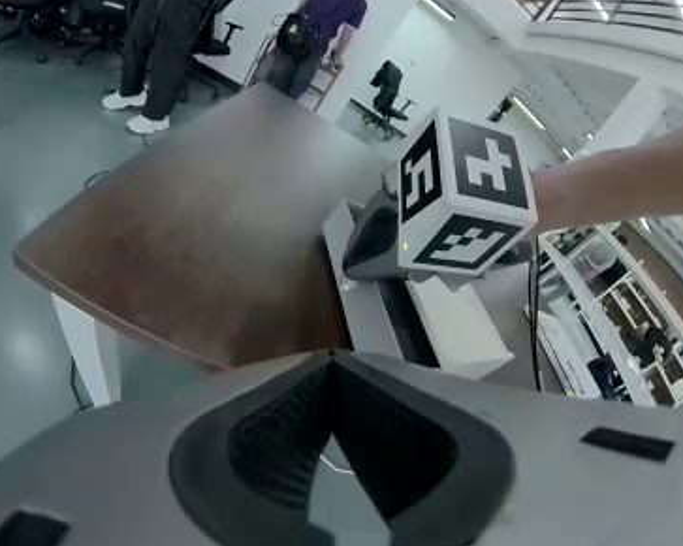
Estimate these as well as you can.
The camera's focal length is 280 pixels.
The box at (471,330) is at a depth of 37.1 cm.
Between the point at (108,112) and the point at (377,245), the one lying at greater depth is the point at (108,112).
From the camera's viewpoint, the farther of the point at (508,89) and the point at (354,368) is the point at (508,89).
